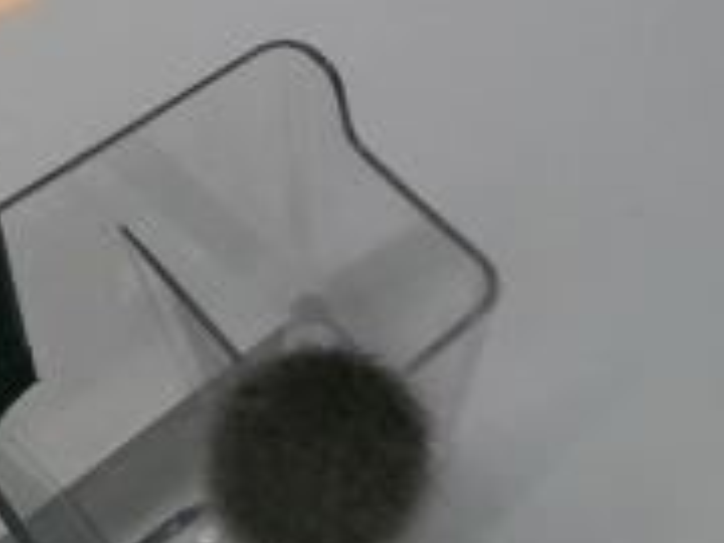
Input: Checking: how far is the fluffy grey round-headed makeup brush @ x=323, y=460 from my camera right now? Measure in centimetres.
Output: approximately 9.3 centimetres
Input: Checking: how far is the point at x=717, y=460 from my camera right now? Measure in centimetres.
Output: approximately 22.3 centimetres
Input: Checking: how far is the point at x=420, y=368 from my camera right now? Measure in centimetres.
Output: approximately 14.2 centimetres
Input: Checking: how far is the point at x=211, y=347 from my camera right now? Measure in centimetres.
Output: approximately 16.1 centimetres
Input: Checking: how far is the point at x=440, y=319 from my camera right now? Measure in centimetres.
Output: approximately 17.2 centimetres
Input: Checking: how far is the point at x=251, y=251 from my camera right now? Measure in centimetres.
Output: approximately 20.1 centimetres
